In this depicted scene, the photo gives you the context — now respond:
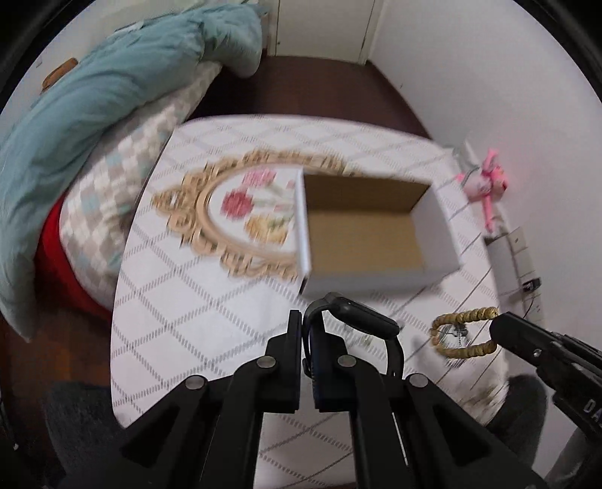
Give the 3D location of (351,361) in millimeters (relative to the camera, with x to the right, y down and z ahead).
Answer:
(19, 41, 82)

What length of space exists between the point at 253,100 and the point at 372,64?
1323 millimetres

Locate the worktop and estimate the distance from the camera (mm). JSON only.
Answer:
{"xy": [196, 301], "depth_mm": 233}

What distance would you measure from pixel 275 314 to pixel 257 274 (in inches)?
1.94

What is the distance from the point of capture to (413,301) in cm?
26.1

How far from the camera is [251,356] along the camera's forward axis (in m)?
0.218

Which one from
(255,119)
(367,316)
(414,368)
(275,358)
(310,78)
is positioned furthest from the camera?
(310,78)

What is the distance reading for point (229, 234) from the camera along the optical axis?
27.0 cm

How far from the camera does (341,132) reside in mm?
375

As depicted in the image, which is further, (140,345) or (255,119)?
(255,119)

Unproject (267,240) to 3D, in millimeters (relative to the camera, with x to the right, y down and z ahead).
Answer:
(-42, -18, 273)

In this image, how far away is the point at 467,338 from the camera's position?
0.246 meters

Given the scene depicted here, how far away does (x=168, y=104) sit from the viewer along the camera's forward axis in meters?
0.363

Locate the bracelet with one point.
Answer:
(463, 331)

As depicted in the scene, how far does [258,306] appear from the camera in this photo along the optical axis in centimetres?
24.0

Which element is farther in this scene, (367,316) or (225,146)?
(225,146)

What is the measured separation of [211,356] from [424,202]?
12.53 inches

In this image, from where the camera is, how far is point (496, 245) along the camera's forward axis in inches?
26.63

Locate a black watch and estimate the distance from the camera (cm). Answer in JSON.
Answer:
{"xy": [354, 316], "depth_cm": 10.8}

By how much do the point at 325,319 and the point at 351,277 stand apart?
0.065 meters
